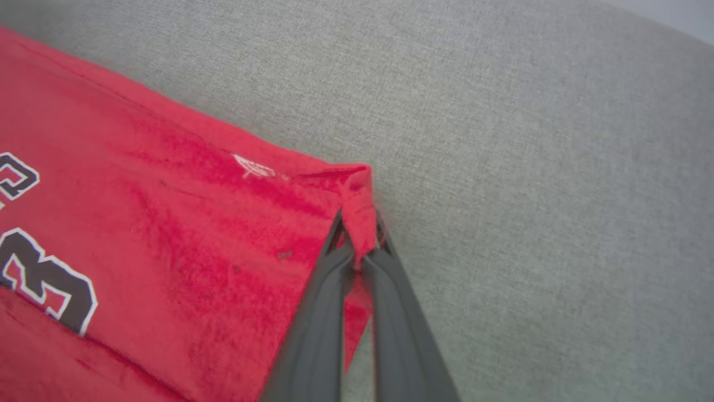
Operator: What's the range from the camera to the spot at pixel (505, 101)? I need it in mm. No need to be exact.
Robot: 174mm
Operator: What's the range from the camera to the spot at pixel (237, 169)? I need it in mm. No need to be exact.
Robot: 162mm
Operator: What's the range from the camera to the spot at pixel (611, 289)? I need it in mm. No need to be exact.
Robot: 147mm
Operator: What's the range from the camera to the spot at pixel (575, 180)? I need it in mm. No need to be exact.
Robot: 161mm
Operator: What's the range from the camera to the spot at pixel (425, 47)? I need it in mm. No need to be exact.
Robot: 185mm
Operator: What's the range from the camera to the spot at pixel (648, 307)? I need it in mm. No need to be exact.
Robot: 145mm
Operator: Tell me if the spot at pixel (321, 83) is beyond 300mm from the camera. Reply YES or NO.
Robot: NO
